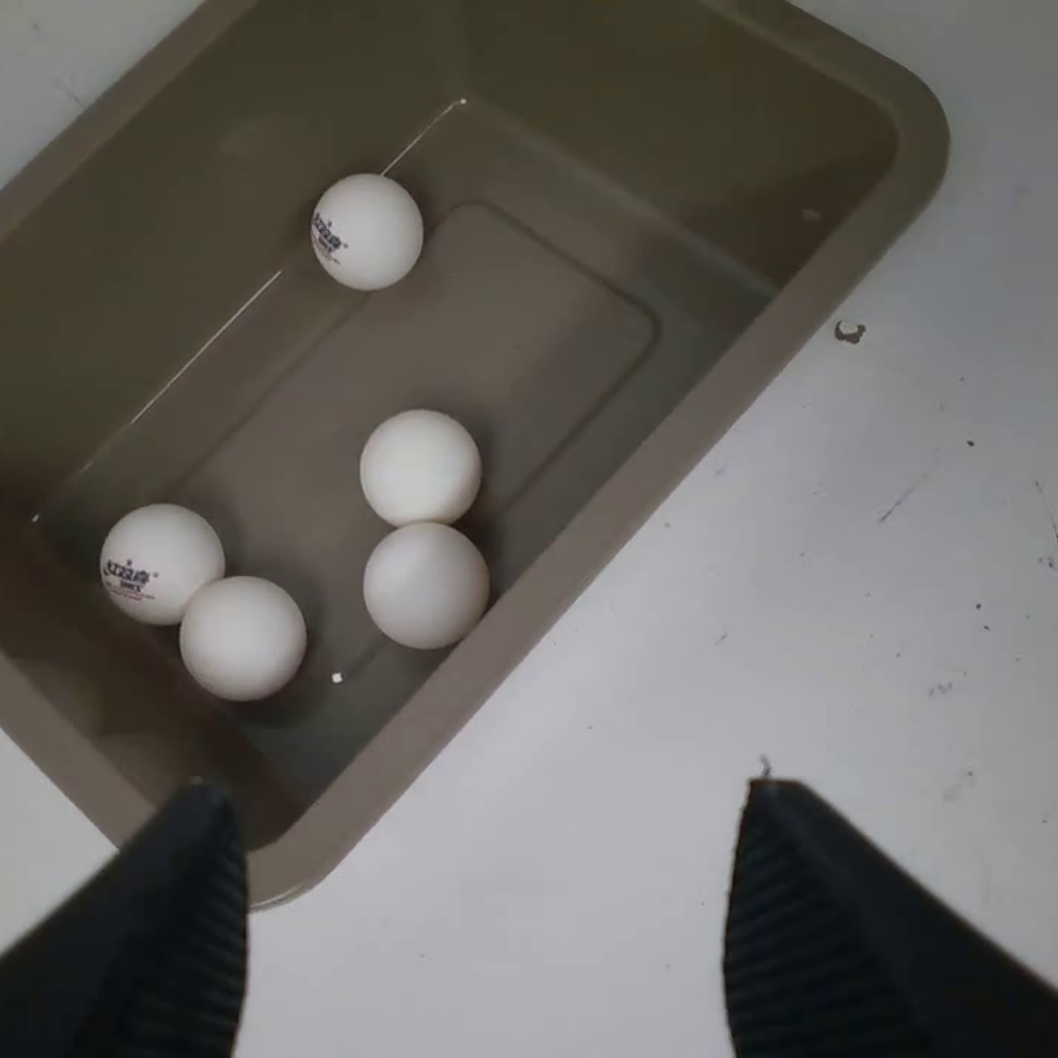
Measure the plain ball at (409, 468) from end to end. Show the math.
Physical size ~ 3.9 cm
Opposite edges: (360, 468), (481, 468)
Apparent size = 481 - 360 = 121 px
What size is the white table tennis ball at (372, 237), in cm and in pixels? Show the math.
Physical size ~ 3.9 cm
Opposite edges: (326, 191), (407, 272)
Apparent size = sqrt((407 - 326)**2 + (272 - 191)**2) = 115 px
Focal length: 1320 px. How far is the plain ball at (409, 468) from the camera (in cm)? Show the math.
Depth = focal length * physical size / apparent size = 1320 * 3.9 / 121 = 42.5 cm
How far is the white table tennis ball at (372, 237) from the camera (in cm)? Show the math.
Depth = focal length * physical size / apparent size = 1320 * 3.9 / 115 = 44.8 cm
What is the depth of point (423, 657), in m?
0.437
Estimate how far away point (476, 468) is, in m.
0.436
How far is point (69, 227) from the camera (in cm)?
41.0
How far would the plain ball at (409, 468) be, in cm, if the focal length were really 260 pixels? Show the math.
Depth = focal length * physical size / apparent size = 260 * 3.9 / 121 = 8.4 cm
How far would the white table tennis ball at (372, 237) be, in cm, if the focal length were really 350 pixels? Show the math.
Depth = focal length * physical size / apparent size = 350 * 3.9 / 115 = 11.9 cm
